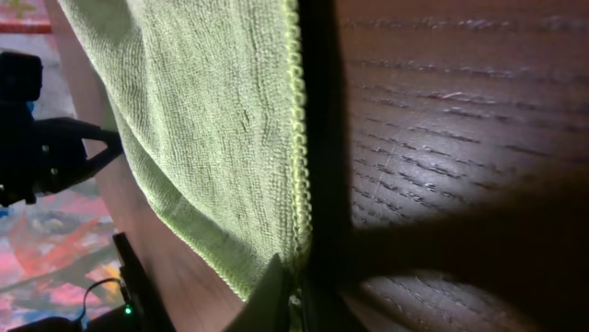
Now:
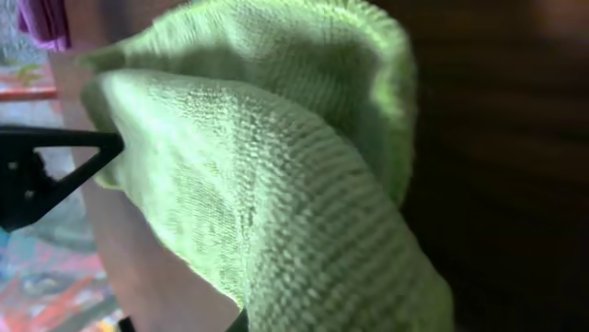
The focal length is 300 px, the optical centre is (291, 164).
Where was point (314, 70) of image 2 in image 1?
out of view
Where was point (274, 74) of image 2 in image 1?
out of view
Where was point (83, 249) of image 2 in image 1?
[87, 192]
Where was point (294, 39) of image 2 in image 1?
out of view
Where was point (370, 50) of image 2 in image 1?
out of view
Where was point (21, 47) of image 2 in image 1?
out of view
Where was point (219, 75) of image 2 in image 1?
out of view
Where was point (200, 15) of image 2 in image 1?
out of view
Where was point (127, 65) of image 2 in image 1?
out of view
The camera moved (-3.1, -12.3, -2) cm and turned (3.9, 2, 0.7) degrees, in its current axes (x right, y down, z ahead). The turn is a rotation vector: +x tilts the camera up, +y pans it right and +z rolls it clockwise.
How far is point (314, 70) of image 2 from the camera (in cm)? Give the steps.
In image 1: out of view, so can't triangulate
Depth by eye ≈ 8.5 cm
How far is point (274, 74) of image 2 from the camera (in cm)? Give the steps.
In image 1: out of view, so can't triangulate
Depth by eye ≈ 9.4 cm
